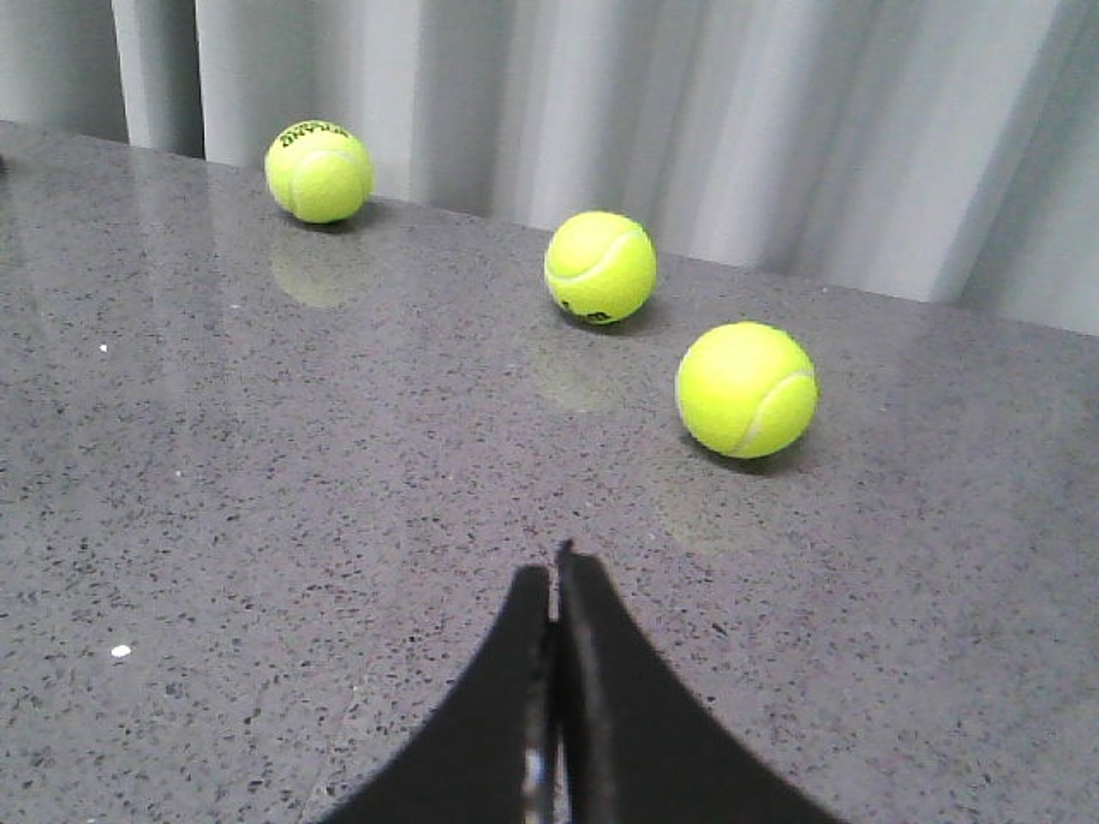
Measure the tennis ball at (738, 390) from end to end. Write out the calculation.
True size ≈ 6.5 cm
Opposite edges: (677, 401), (814, 378)
Apparent size = √((814 - 677)² + (401 - 378)²) = 139 px
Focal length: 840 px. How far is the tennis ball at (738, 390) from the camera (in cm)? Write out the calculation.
Distance = focal length · true size / apparent size = 840 · 6.5 / 139 = 39.3 cm
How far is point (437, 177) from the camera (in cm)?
64.0
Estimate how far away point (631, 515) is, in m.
0.377
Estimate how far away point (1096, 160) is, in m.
0.582
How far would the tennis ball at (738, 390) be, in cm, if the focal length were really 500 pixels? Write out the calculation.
Distance = focal length · true size / apparent size = 500 · 6.5 / 139 = 23.4 cm
